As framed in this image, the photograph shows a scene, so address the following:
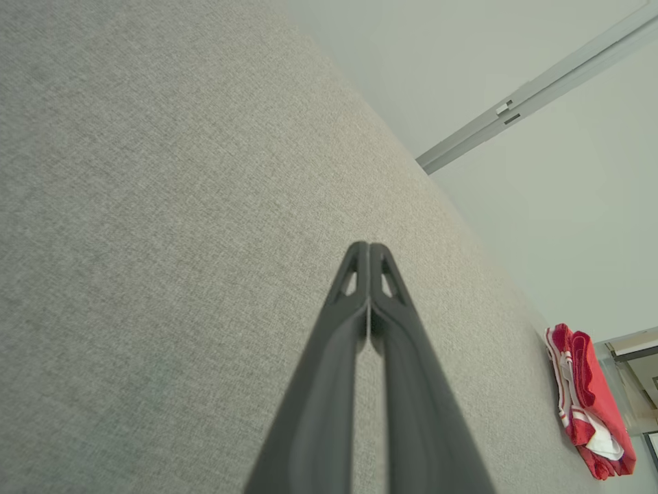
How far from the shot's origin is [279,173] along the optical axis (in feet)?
0.763

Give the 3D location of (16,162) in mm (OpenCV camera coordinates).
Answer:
(-125, -34, 136)

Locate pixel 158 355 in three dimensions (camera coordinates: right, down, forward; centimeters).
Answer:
(-7.2, 4.6, 14.9)

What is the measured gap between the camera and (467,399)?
11.20 inches

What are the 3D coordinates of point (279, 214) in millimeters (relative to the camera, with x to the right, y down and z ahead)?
(-31, -21, 219)

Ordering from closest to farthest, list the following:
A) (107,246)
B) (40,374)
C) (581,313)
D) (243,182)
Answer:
(40,374), (107,246), (243,182), (581,313)

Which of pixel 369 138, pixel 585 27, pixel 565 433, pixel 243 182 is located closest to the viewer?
pixel 243 182

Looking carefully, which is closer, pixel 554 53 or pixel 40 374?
pixel 40 374

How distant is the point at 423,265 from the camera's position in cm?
31.8

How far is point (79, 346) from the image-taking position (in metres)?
0.133

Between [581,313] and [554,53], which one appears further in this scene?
[581,313]

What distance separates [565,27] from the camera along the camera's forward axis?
553mm

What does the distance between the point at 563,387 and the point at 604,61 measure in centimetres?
60.5

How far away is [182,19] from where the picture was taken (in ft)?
0.756

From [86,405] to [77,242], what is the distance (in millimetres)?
63

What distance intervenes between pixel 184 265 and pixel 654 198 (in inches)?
40.90

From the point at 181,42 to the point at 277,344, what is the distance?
20.2 centimetres

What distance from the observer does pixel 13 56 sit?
0.148 m

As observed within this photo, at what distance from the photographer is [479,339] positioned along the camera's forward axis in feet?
1.115

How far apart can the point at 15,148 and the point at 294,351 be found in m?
0.155

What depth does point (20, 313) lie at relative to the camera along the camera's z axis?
124 mm

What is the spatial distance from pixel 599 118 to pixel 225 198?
81.6 cm

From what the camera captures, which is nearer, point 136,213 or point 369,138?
point 136,213
